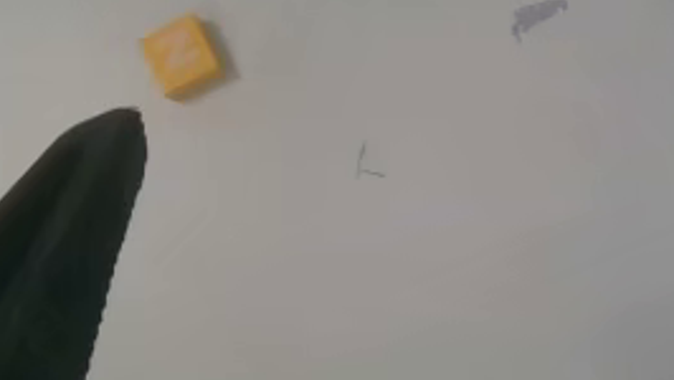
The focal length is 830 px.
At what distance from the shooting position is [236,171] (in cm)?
39.1

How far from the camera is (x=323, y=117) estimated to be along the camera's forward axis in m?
0.389

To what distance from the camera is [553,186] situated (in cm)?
37.3

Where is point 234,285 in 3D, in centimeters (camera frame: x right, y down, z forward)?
(-4.7, 4.4, 38.7)

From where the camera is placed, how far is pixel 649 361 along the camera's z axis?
362mm

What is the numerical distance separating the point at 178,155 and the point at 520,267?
0.552ft

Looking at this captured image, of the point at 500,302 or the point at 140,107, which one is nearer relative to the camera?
the point at 500,302

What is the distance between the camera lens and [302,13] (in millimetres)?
394

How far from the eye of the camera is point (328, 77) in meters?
0.390

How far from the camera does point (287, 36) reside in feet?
1.292

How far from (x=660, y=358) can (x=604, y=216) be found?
68 millimetres

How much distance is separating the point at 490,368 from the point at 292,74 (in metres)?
0.164

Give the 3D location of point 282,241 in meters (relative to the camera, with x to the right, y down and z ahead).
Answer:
(-0.025, 0.024, 0.386)

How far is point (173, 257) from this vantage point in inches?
15.42

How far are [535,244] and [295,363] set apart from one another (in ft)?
0.403

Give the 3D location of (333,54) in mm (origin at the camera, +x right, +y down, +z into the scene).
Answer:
(-1, -64, 390)

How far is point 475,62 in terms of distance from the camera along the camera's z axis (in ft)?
1.253

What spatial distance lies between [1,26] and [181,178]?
4.70 inches

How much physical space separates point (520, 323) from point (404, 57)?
0.440 feet
